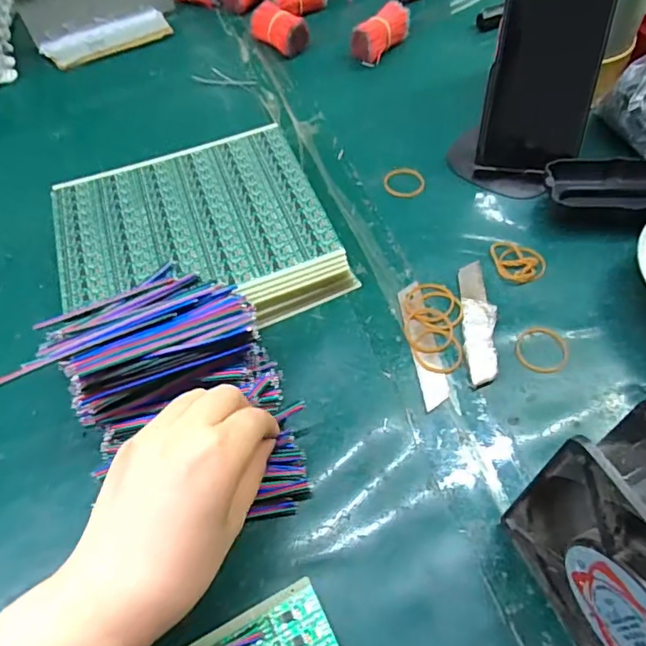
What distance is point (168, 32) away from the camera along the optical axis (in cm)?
61.4

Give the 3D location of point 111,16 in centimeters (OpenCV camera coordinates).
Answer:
(-24.9, -36.2, 61.1)

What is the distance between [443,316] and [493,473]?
0.111 meters

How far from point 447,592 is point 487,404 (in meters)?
0.111

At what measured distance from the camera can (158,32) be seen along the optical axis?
2.001ft

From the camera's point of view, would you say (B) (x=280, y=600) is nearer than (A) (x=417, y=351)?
Yes

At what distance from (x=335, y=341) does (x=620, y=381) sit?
18.3 cm

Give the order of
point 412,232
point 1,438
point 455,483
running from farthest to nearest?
1. point 412,232
2. point 1,438
3. point 455,483

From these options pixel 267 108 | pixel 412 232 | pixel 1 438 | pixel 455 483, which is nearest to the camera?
pixel 455 483

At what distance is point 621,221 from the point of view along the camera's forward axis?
38.2 cm

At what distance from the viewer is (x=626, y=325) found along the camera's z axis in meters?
0.349

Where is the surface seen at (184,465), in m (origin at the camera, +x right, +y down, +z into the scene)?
(-0.059, 0.061, 0.221)

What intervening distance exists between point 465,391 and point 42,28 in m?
0.608

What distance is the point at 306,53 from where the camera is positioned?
22.19 inches

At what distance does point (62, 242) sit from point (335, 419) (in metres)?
0.246

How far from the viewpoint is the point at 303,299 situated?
0.366m

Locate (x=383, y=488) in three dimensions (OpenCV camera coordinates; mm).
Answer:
(35, 95, 299)

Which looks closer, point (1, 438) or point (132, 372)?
point (132, 372)

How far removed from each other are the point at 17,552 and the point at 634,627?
1.005 ft

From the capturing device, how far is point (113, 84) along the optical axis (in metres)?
0.562

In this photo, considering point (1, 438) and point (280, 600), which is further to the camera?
point (1, 438)

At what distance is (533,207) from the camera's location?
16.04 inches

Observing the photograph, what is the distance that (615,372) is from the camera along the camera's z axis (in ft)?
1.081
